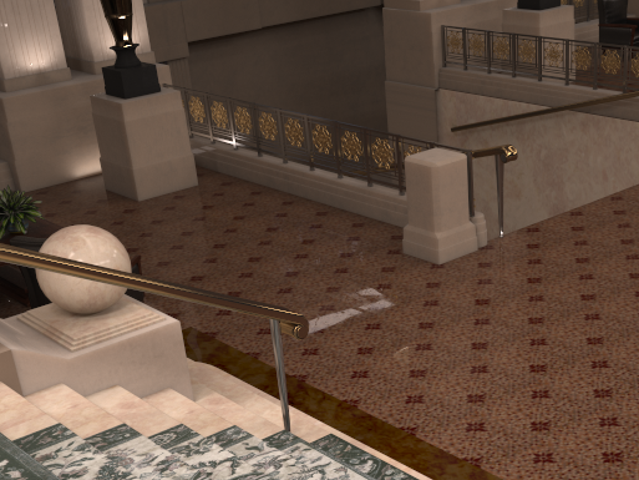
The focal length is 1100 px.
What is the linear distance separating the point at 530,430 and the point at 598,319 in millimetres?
1685

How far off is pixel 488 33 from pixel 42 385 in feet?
33.1

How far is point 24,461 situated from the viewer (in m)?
4.49

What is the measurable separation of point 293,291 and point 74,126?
4.62 metres

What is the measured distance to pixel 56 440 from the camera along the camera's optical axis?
194 inches

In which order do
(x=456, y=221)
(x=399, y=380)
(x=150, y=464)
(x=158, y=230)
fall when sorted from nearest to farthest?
(x=150, y=464), (x=399, y=380), (x=456, y=221), (x=158, y=230)

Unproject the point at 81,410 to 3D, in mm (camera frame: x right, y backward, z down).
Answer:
(-1176, -5489, 842)

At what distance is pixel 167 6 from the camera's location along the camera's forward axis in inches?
800

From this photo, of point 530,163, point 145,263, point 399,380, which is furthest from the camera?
point 530,163

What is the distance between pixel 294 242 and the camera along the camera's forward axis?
9.84 m

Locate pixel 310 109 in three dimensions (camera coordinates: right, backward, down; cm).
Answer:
(-15, -2337, -261)

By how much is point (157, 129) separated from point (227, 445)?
6415 millimetres

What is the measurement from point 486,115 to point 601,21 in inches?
109

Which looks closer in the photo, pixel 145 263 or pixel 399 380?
pixel 399 380

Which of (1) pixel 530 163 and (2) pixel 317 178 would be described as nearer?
(2) pixel 317 178

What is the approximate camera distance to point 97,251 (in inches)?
239

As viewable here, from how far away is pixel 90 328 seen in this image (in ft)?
19.9

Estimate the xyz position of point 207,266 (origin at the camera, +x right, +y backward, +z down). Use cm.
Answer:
(-94, -946, 23)

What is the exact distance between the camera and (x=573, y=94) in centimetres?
1354

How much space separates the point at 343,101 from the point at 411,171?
1501 cm

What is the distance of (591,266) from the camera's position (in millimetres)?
8650

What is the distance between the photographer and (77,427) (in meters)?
5.32

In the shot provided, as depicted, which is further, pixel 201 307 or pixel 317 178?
pixel 317 178
